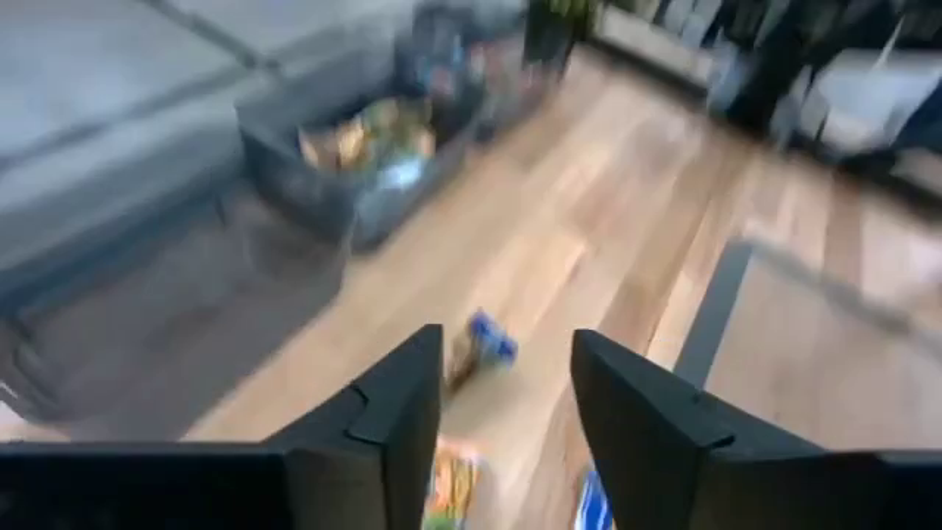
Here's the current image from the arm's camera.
Prompt: How far laterally do the gripper fingers have to travel to be aligned with the bar at (479, 346)? Tell me briefly.
Response: 8 mm to the left or so.

Prompt: Along the direction of approach, how far does the bar at (479, 346) lie ahead of the tips? Tell me briefly.
Response: That'd be 210 mm.

